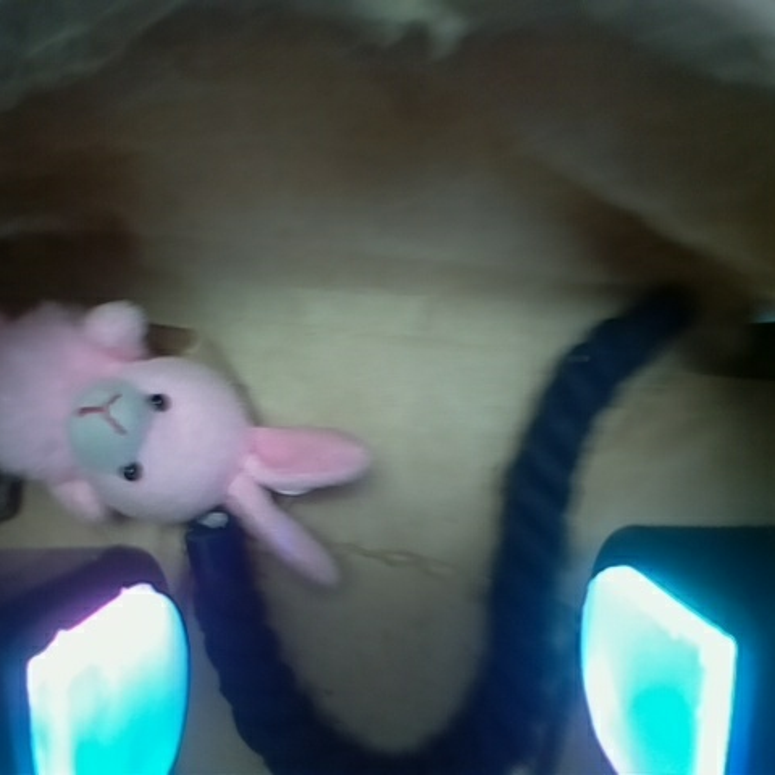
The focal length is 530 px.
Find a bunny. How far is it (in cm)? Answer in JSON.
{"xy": [63, 402], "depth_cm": 11.4}
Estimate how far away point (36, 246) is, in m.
0.14
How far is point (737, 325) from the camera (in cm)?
14.0
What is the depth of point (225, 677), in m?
0.13
